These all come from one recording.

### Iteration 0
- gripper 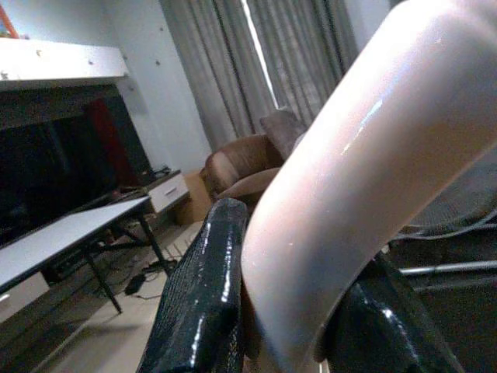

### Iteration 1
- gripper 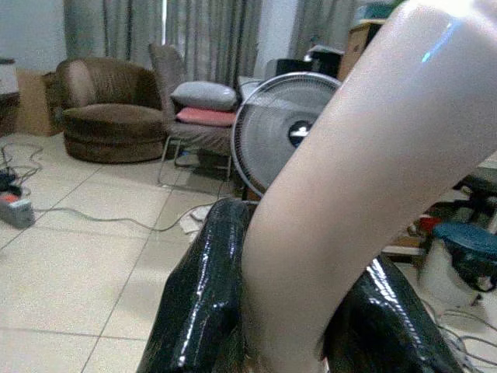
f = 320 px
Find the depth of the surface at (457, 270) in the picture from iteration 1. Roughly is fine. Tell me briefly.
About 1.11 metres from the camera.
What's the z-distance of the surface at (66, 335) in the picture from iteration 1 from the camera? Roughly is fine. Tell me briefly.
About 0.90 metres.
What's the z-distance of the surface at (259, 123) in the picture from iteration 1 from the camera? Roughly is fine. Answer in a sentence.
That's 0.97 metres.
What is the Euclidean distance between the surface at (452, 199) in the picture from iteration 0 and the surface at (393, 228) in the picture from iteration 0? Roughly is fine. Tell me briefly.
About 0.90 metres apart.
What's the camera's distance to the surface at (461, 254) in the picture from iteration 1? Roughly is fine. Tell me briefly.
1.10 metres, roughly.
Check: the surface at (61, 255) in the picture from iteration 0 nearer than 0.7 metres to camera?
No
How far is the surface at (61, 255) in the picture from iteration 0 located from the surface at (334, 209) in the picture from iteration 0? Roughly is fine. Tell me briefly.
Straight line: 1.23 metres.
